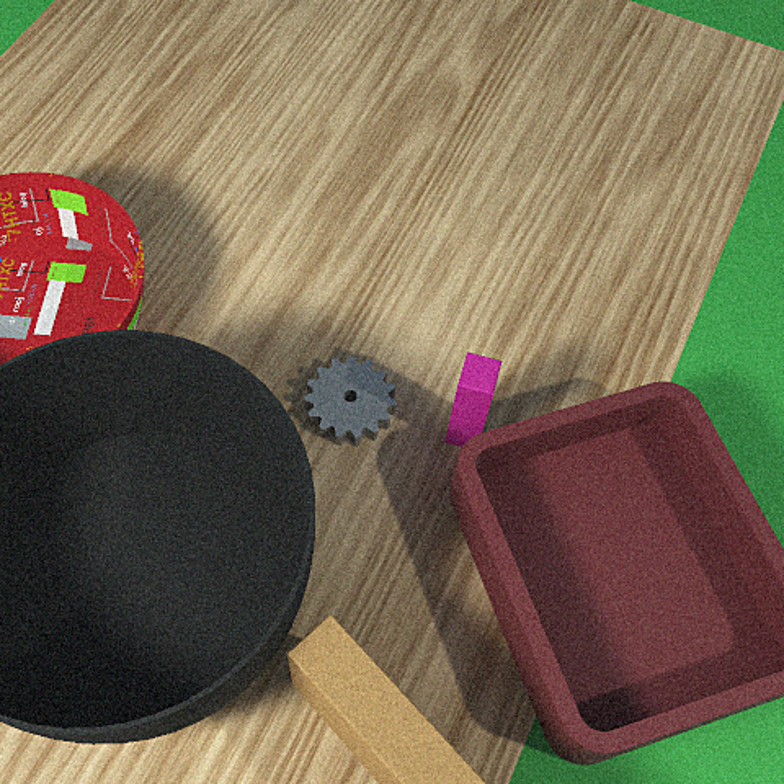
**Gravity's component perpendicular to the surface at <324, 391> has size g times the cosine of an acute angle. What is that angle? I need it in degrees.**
0

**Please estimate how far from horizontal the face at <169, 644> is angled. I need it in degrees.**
0

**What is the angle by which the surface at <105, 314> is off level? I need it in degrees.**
0

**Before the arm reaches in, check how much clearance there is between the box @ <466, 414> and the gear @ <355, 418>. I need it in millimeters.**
25

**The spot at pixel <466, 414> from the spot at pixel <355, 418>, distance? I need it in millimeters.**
52

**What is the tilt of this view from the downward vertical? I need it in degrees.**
29

